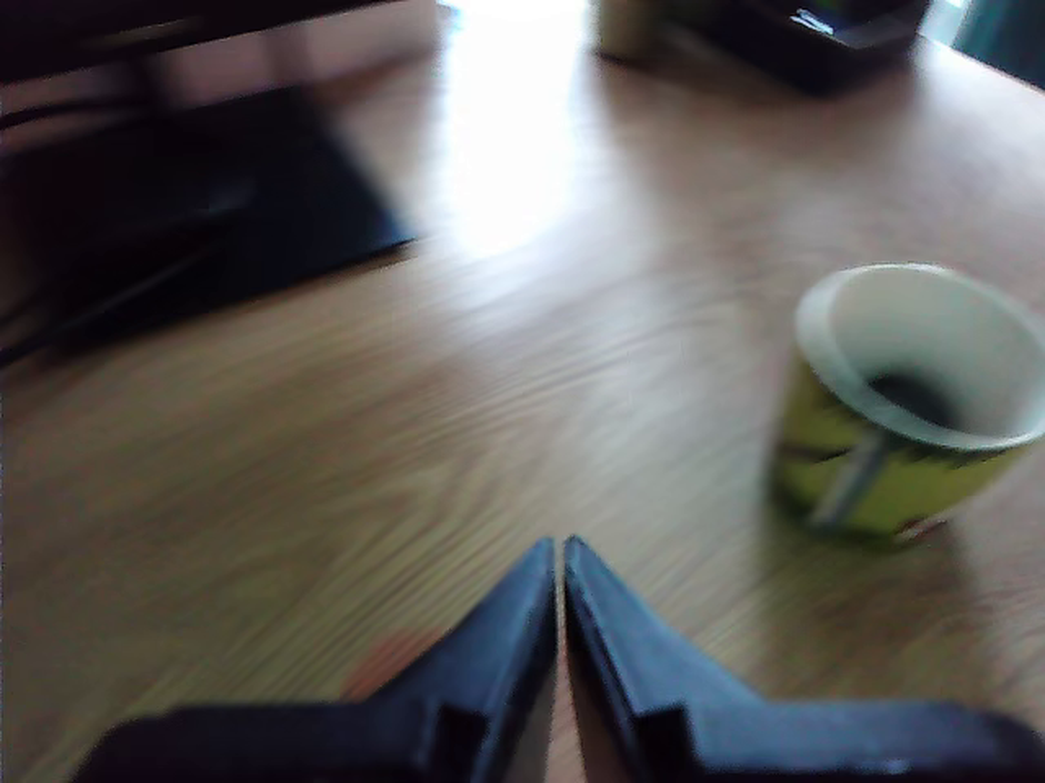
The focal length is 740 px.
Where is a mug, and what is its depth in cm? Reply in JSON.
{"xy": [916, 398], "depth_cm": 30.2}
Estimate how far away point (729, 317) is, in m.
0.368
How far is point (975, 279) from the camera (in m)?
0.390
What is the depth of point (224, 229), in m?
0.360
